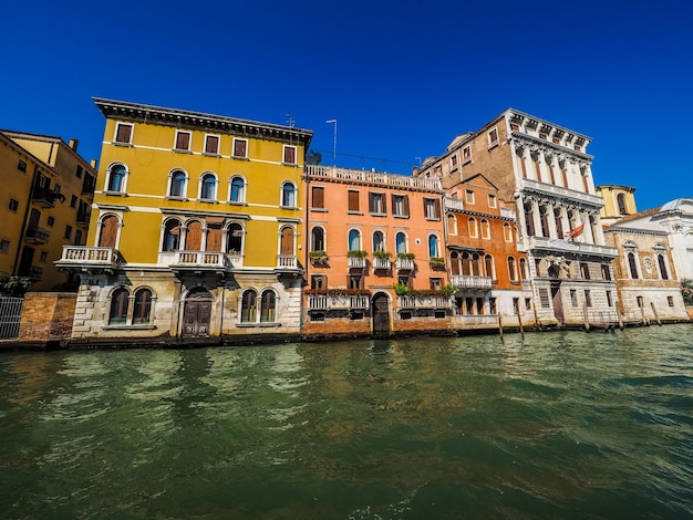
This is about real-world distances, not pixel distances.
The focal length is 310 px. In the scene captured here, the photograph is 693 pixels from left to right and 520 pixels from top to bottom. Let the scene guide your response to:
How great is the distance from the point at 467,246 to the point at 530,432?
1940cm

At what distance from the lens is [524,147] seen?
92.2ft

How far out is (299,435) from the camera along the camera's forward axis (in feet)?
16.8

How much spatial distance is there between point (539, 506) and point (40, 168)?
101 feet

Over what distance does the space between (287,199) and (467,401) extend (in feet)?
53.0

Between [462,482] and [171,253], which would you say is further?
[171,253]

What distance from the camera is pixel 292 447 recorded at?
470cm

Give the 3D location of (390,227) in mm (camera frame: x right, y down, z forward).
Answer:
(3060, -2285, 21438)

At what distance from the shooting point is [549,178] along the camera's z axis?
29562 millimetres

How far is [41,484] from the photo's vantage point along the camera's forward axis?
373 centimetres

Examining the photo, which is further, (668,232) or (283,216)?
(668,232)

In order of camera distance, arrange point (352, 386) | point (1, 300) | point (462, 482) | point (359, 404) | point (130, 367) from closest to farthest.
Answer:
point (462, 482), point (359, 404), point (352, 386), point (130, 367), point (1, 300)

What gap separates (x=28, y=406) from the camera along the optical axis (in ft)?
21.4

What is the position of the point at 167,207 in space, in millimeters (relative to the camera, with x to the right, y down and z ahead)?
(-10195, -2999, 17469)

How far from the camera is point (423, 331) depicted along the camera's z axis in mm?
20234

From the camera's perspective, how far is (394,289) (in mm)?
20328

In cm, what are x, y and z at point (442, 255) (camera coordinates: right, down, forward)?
(695, -36, 2222)

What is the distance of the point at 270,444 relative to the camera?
482 cm

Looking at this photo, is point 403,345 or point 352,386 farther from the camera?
point 403,345

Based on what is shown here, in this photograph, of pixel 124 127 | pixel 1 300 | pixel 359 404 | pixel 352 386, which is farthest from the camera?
pixel 124 127

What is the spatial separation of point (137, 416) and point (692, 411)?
1115 centimetres

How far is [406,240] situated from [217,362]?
14.5 meters

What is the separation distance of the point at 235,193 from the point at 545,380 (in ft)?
58.7
